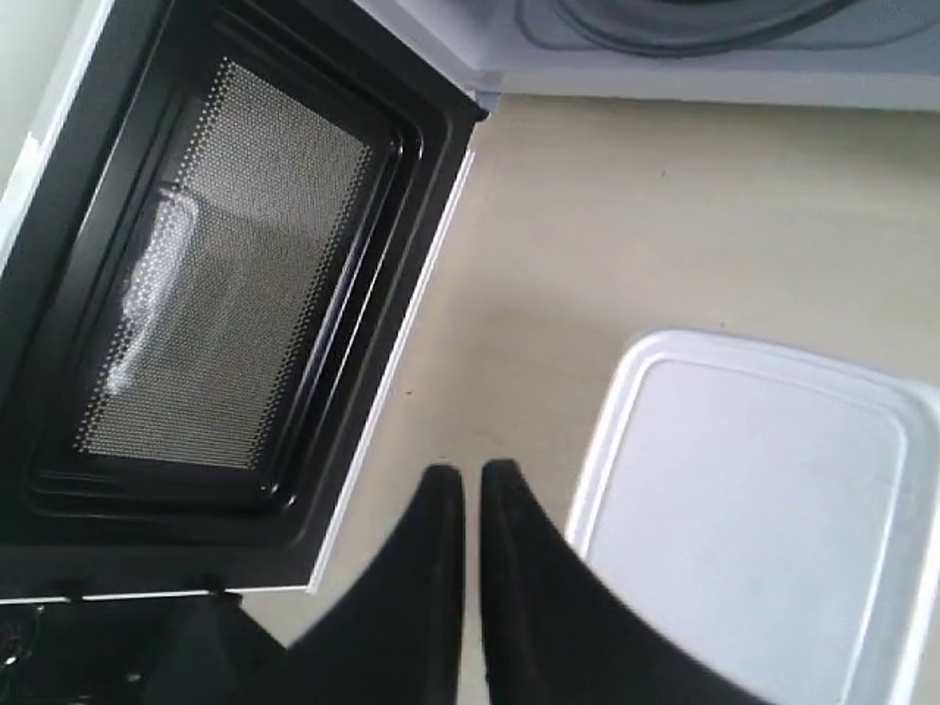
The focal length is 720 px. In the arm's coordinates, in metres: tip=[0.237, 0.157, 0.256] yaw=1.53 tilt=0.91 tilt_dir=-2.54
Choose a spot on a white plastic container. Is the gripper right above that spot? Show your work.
White plastic container: at (755, 507)
Where the gripper would land: (785, 554)
Offset right in the image ≈ -0.009 m
Offset up in the image ≈ 0.018 m
Image right, in the arm's axes = (cos(yaw), sin(yaw)) = (cos(1.53), sin(1.53)) = (0.041, 0.999)
Image up, in the arm's axes = (-sin(yaw), cos(yaw)) = (-0.999, 0.041)
Move = offset right * image right + offset up * image up = -0.009 * (0.041, 0.999) + 0.018 * (-0.999, 0.041) = (-0.018, -0.008) m
Target = tip + move = (0.237, 0.157) + (-0.018, -0.008) = (0.219, 0.149) m
Length of the move = sqrt((-0.018)^2 + (-0.008)^2) = 0.01970 m
Lined up (within 0.02 m)? 0.01970 < 0.02, so yes
